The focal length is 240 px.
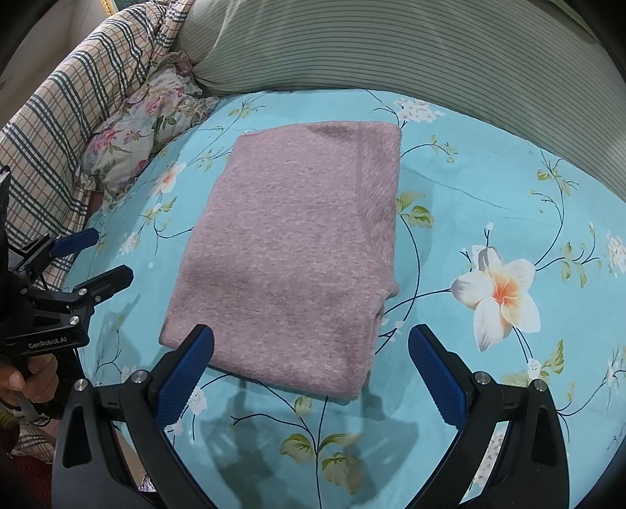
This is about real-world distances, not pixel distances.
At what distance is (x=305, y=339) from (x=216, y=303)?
95mm

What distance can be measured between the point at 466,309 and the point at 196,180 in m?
0.44

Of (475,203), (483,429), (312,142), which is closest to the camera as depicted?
(483,429)

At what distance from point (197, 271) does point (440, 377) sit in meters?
0.23

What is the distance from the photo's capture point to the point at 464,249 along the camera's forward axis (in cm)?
21.7

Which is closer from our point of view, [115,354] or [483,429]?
[483,429]

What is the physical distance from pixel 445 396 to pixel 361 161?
22.7cm

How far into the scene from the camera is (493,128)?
9.82 inches

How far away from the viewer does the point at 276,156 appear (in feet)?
0.92

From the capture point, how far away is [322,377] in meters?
0.16

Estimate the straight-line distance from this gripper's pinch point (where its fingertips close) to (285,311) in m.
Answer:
0.07

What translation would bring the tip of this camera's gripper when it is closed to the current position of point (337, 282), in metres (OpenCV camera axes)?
(0.020, -0.019, 0.056)

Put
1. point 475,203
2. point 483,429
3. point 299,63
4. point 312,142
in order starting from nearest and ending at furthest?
point 483,429, point 475,203, point 312,142, point 299,63

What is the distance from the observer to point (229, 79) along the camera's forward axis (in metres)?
0.44

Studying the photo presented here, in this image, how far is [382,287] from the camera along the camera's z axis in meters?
0.16

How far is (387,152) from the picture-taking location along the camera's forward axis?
0.22 metres

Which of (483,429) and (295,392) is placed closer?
(483,429)

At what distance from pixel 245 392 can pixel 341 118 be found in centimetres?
38.4

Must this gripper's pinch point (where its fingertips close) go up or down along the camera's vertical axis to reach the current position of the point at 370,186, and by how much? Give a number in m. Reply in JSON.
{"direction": "up", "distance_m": 0.106}

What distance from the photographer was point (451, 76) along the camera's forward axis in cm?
23.8

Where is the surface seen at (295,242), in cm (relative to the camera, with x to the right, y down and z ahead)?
(-1.4, -1.6, 21.8)

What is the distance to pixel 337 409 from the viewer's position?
179mm

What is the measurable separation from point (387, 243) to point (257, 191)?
15.3cm

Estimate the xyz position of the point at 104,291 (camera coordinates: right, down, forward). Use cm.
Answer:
(-14.4, 2.2, 12.1)

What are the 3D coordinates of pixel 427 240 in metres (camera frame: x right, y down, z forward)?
(0.124, -0.020, 0.235)

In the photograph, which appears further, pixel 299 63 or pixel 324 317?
pixel 299 63

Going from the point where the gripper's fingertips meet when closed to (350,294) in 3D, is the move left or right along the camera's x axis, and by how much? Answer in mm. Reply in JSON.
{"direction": "right", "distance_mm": 28}
